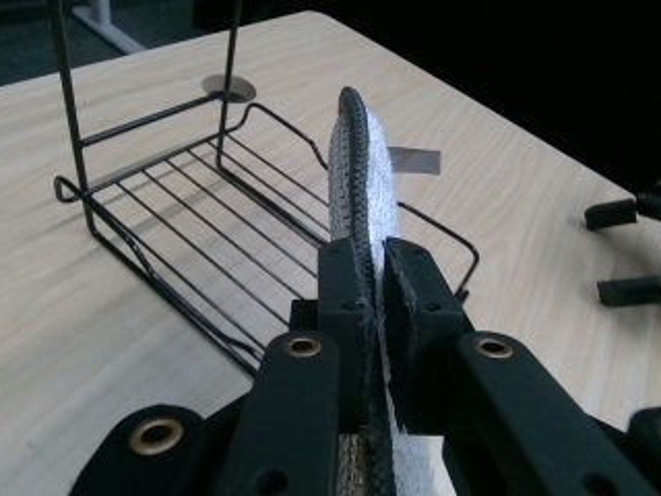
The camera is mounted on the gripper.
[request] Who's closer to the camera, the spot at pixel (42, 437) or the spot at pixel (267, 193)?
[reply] The spot at pixel (42, 437)
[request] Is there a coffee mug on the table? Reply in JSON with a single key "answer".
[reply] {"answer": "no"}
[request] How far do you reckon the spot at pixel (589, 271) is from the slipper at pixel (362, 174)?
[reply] 33.1cm
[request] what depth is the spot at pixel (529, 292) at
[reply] 34.3cm
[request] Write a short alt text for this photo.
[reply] A black robotic gripper holds a thin grey fabric item upright in front of a wire rack on a table.
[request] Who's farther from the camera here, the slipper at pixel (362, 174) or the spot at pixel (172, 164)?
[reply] The spot at pixel (172, 164)
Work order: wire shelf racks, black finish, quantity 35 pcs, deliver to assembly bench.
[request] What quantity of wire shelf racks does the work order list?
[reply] 35 pcs
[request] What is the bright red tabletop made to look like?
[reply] It's pale wood, not bright red
